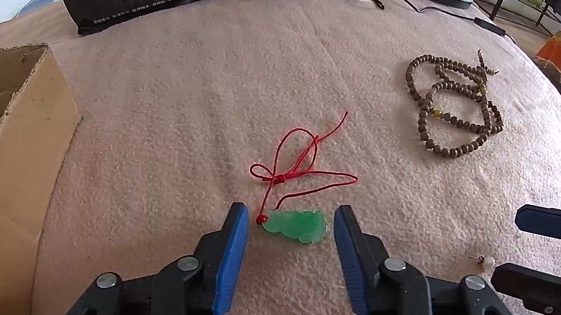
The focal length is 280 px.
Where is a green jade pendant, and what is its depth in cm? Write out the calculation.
Position in the image: (303, 226)
Opposite edges: (262, 226), (326, 227)
Size in pixels = sqrt((326 - 262)**2 + (227 - 226)**2) = 64 px
True size ~ 3.1 cm
Depth = focal length * true size / size in pixels = 280 * 3.1 / 64 = 13.6 cm
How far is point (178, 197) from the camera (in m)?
0.134
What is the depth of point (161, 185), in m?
0.137
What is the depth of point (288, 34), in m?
0.240
